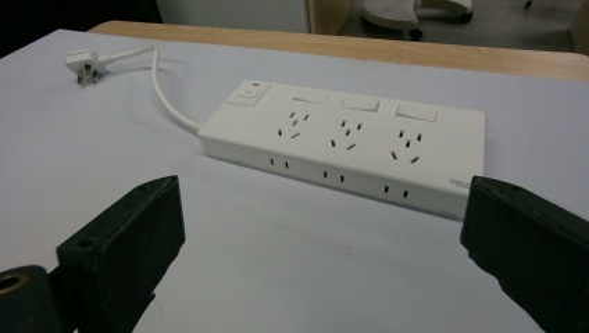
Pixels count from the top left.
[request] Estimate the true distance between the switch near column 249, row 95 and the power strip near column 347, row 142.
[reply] 10.8 centimeters
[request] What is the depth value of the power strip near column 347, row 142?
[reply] 22.2 centimeters
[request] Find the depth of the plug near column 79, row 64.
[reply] 37.6 centimeters
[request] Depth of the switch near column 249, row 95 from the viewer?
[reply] 27.7 centimeters
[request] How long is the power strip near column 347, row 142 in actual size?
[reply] 20.9 centimeters
